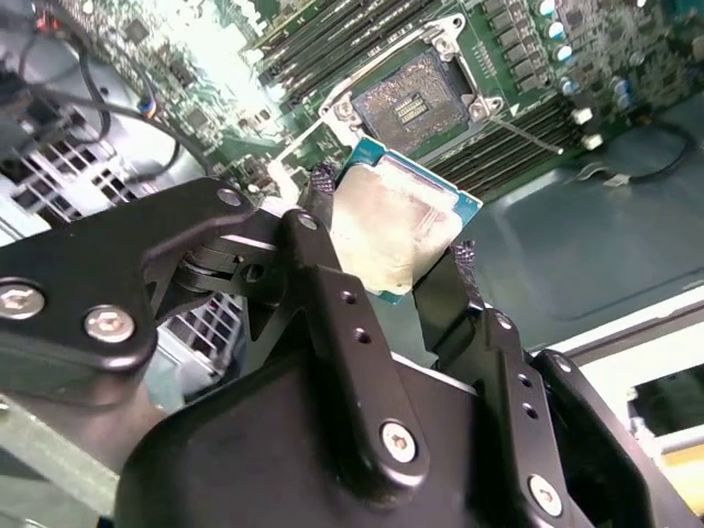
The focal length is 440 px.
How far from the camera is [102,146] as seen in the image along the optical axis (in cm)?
31.7

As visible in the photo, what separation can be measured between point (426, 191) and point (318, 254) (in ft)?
0.17

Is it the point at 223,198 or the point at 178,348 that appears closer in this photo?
the point at 223,198

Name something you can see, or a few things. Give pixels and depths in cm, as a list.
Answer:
- thin metal lever (527,138): 28.7 cm
- cpu (391,224): 14.1 cm

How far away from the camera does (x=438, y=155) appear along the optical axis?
0.30 m

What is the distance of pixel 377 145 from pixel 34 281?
0.323 feet

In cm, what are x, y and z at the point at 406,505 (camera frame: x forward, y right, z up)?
(6.1, 0.8, -3.4)

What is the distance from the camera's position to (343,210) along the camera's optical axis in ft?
0.46

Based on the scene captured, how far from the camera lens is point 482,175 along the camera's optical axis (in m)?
0.30

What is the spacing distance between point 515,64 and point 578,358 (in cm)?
17.5

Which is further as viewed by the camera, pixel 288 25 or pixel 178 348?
pixel 178 348

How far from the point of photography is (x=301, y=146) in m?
0.30

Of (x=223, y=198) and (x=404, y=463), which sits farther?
(x=223, y=198)

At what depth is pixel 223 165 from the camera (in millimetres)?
307

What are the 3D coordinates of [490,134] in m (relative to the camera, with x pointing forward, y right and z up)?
(0.288, 0.092, 0.084)

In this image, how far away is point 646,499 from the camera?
79 mm

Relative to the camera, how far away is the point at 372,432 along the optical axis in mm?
61

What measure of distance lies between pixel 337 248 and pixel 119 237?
7.9 cm
